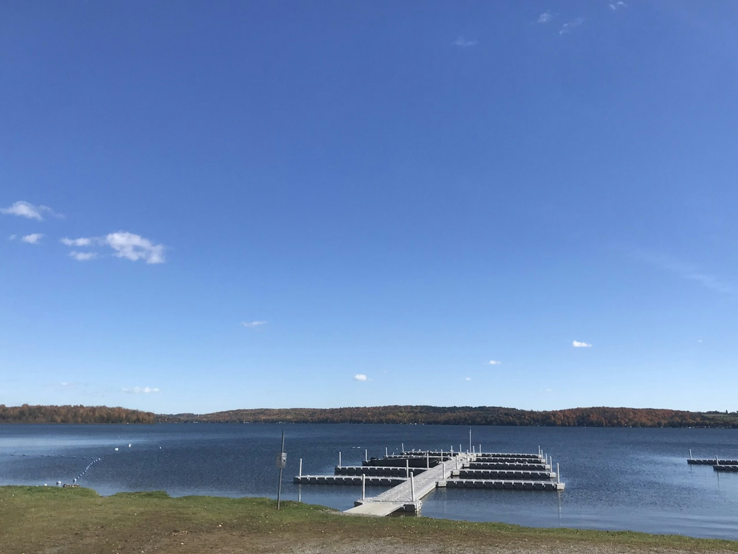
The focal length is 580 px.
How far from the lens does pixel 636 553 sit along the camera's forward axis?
14716 millimetres

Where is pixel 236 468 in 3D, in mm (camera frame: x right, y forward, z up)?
(-14329, 62685, -20787)

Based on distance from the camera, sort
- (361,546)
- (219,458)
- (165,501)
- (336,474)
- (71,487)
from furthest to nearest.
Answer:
(219,458) → (336,474) → (71,487) → (165,501) → (361,546)

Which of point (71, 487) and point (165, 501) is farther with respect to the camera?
point (71, 487)

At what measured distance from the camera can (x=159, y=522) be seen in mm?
18703

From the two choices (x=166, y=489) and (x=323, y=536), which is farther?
(x=166, y=489)

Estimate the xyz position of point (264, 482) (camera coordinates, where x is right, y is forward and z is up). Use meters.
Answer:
(-8.67, 48.10, -17.14)

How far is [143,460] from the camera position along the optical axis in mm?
77241

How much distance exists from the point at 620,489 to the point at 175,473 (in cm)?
4195

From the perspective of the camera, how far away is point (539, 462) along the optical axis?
2746 inches

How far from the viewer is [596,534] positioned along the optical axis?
18545 millimetres

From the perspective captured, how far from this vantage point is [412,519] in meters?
21.3

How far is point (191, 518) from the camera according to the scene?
19.6 m

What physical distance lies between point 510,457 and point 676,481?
2307 centimetres

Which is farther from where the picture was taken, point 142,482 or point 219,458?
point 219,458

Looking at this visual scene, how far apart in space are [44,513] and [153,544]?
623 centimetres

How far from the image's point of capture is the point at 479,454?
7708 centimetres

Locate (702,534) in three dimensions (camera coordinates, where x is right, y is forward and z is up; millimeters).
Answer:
(15443, 26380, -11984)

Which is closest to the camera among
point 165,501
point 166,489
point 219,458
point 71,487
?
point 165,501

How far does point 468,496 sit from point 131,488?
87.6ft

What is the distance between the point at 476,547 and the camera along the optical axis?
611 inches

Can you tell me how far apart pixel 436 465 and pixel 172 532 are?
48715mm

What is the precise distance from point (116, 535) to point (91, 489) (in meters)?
12.3
